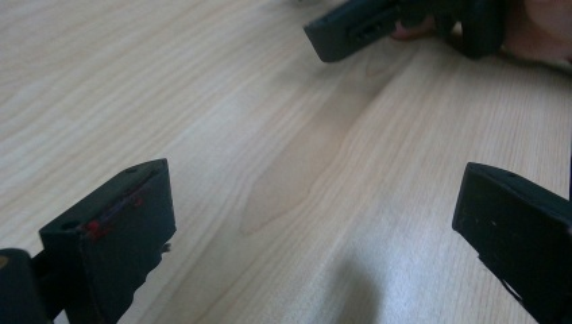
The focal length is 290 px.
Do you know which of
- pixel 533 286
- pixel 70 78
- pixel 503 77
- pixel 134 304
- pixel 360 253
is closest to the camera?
pixel 533 286

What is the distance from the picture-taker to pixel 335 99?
174 mm

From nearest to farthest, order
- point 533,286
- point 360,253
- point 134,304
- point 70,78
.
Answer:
point 533,286
point 134,304
point 360,253
point 70,78

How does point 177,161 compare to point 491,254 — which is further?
point 177,161

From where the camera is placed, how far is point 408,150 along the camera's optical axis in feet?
0.523

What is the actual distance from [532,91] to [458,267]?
0.164 metres

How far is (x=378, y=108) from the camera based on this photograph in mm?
175

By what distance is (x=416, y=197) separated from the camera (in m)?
0.143

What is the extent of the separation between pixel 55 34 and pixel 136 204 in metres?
0.164

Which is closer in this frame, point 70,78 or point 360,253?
point 360,253

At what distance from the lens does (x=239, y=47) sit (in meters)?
0.187

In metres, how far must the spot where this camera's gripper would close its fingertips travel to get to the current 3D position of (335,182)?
0.030

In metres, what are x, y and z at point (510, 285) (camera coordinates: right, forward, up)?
(0.056, 0.073, -0.031)

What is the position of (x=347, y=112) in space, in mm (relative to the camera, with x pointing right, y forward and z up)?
(35, 169, 29)

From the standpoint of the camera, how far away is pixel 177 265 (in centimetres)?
10.8

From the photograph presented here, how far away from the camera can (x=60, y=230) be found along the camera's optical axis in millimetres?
52

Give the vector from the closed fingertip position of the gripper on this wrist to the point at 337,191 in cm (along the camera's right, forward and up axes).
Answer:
(1.5, 2.4, -0.6)

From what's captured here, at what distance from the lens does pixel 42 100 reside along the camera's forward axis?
14.1 cm

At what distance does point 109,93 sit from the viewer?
15.0cm

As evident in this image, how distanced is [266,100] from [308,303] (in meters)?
0.105

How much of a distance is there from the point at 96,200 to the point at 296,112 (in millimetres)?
116

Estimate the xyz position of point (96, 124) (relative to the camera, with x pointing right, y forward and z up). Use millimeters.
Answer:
(-90, 138, 18)

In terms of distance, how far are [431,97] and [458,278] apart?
11.4cm

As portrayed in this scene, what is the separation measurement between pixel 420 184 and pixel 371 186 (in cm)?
2.7

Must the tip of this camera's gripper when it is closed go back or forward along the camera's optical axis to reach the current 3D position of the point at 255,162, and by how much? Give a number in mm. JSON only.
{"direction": "forward", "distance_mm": 26}

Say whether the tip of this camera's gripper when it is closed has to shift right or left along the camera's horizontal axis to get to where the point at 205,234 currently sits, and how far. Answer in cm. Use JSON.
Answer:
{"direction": "left", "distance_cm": 4.2}

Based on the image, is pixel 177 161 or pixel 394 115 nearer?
pixel 177 161
